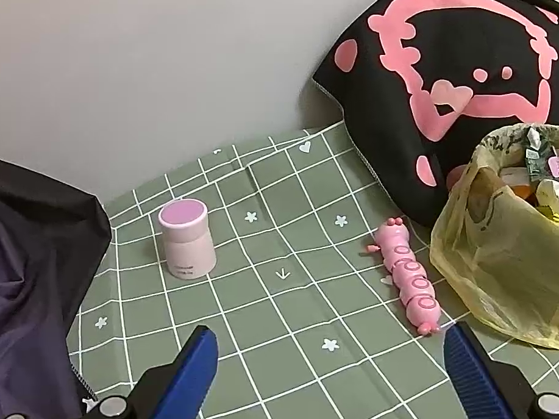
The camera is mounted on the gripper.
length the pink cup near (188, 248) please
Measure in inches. 3 in.
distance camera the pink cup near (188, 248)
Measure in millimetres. 344 mm.
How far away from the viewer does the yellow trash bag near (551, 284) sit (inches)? 11 in.
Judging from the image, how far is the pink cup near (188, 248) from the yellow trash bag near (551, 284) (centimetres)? 33 cm.
